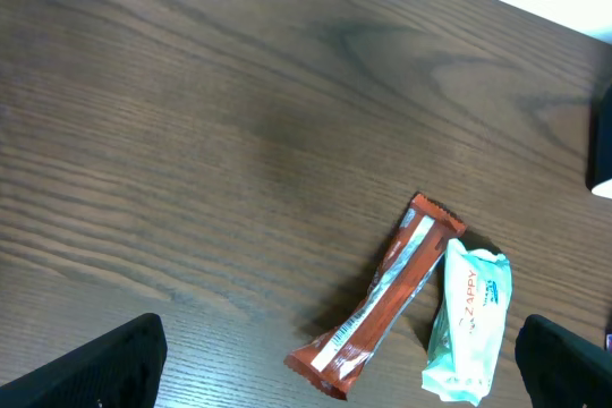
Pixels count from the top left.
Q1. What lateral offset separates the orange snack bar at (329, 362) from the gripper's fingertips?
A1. Left by 0.7 cm

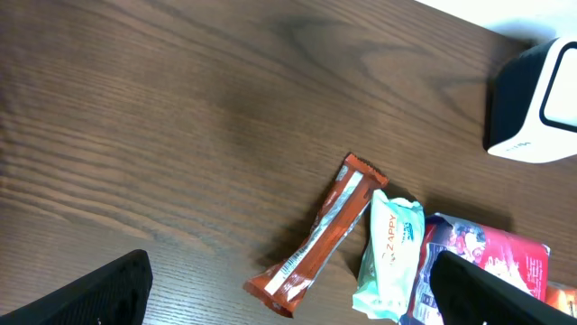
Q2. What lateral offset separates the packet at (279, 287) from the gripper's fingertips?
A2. Left by 0.9 cm

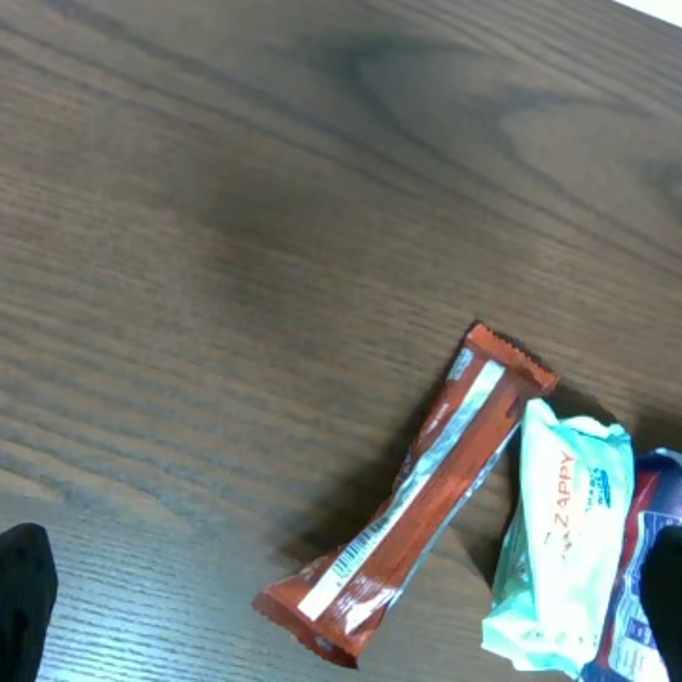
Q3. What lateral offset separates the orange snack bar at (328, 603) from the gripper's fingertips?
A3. Left by 0.7 cm

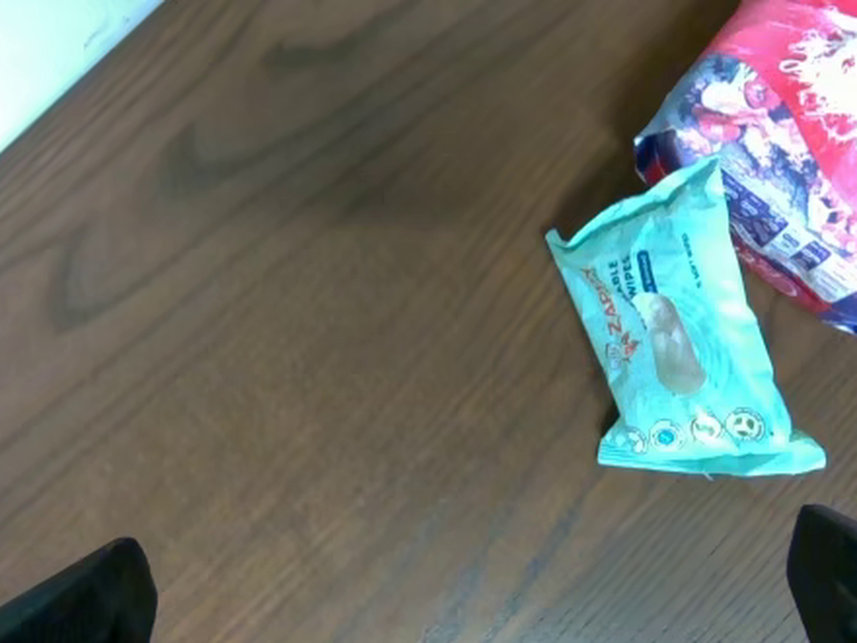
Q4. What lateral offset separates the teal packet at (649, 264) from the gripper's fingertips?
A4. Right by 7.7 cm

